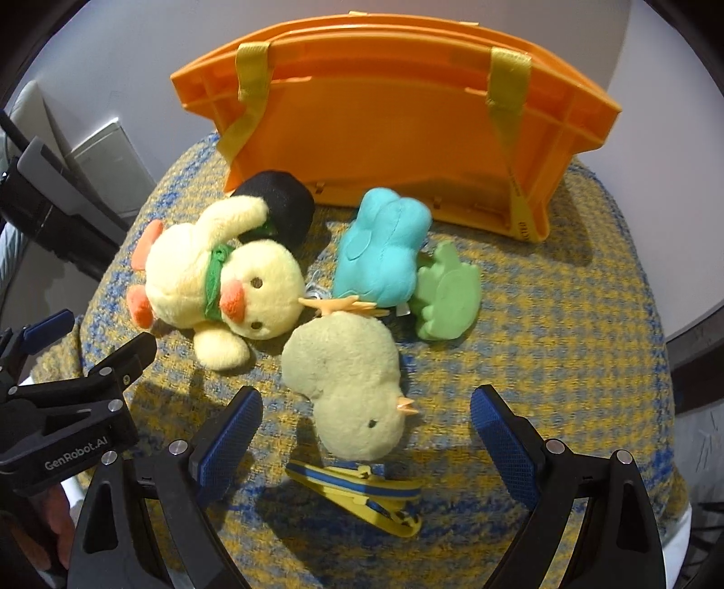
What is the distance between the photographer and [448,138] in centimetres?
15.1

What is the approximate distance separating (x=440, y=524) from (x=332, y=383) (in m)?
0.099

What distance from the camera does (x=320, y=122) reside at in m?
0.152

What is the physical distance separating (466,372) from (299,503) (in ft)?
0.392

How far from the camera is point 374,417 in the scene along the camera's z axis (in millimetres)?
110

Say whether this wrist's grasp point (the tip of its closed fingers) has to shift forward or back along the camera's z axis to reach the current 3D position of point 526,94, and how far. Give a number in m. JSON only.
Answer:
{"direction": "back", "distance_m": 0.031}

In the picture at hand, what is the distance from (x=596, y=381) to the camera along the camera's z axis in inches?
5.22

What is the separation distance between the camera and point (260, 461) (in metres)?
0.130

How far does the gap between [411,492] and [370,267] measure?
0.371 ft

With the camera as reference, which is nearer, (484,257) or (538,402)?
(538,402)

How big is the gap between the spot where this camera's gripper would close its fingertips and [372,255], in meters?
0.062

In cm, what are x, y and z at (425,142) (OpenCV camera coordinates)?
(3.6, -10.6, 15.8)

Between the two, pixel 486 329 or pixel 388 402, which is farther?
pixel 486 329

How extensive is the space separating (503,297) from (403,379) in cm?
8.6

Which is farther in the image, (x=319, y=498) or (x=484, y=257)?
(x=484, y=257)

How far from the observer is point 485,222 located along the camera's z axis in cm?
19.2

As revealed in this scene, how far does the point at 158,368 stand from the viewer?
0.500 feet

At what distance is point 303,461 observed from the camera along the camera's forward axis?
0.427 ft

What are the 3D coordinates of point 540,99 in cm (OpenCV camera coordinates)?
(9.4, -11.2, 10.0)

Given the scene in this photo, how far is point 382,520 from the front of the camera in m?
0.106

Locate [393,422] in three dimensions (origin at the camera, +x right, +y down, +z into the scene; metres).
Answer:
(0.010, 0.050, 0.113)

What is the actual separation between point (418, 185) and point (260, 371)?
6.65 inches

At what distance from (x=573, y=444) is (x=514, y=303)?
0.101 metres

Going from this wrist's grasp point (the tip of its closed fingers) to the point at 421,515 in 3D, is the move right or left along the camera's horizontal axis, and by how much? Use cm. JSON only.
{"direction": "right", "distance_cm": 2.6}

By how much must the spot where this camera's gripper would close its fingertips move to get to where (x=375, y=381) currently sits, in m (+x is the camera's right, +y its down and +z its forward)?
(0.001, -0.004, -0.013)
